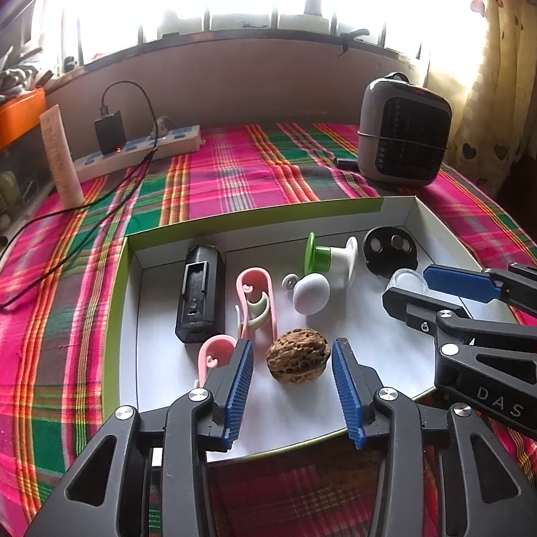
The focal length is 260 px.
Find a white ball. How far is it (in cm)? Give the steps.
Location: (311, 293)
Opposite edges: (311, 273), (311, 314)
Span in the image = 314 - 273 = 41 px
Physical span ≈ 2.5 cm
Distance from the camera = focal length · physical span / span in the image = 260 · 2.5 / 41 = 15.9 cm
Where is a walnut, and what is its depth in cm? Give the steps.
Location: (297, 357)
Opposite edges: (270, 371), (327, 342)
Span in the image = √((327 - 270)² + (371 - 342)²) = 64 px
Physical span ≈ 3.0 cm
Distance from the camera = focal length · physical span / span in the image = 260 · 3.0 / 64 = 12.2 cm
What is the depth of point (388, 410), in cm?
6.8
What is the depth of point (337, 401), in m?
0.124
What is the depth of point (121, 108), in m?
0.337
